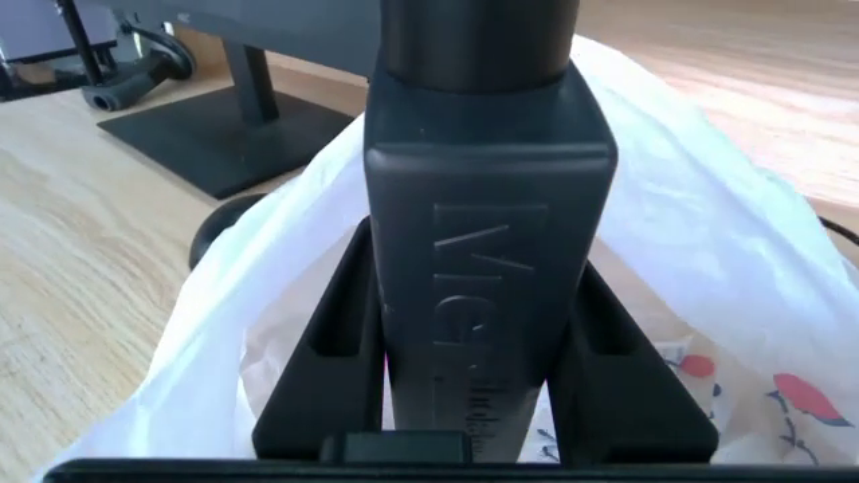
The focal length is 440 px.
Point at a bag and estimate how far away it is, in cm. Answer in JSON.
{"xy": [726, 270], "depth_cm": 17.1}
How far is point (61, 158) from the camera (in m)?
0.409
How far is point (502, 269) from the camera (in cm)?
6.8
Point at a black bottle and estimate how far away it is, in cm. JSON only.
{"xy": [490, 153], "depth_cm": 5.5}
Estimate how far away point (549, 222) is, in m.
0.061
